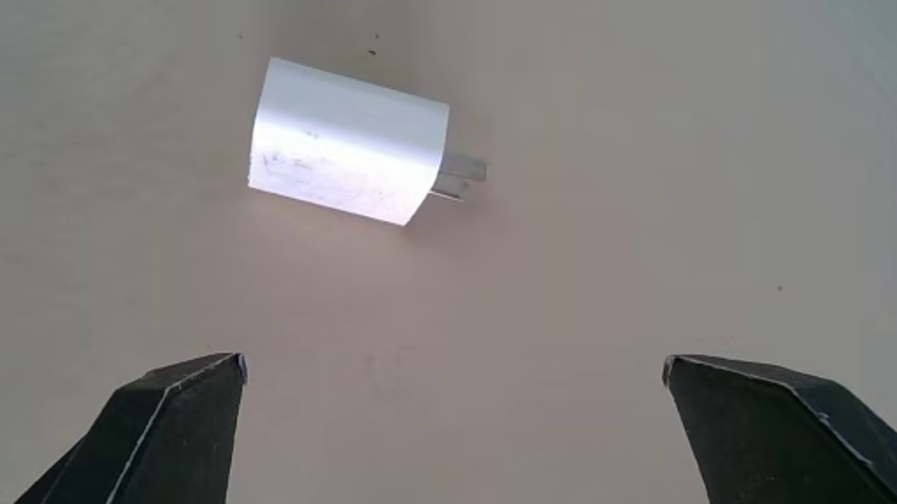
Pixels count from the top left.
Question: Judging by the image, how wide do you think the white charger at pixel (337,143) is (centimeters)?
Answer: approximately 3.4 centimeters

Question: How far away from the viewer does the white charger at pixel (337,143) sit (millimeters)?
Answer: approximately 171 millimeters

